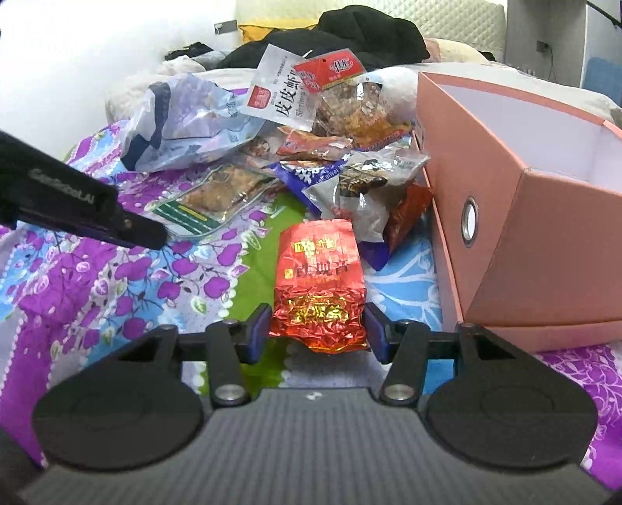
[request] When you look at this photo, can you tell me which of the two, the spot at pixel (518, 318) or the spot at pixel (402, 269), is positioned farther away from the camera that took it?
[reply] spot at pixel (402, 269)
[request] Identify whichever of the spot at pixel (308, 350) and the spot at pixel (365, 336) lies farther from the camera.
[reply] spot at pixel (308, 350)
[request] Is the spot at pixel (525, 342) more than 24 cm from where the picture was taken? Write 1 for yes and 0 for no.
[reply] 0
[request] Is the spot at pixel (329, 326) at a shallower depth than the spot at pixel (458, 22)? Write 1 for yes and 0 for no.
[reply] 1
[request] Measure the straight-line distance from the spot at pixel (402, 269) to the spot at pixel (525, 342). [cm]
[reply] 11.1
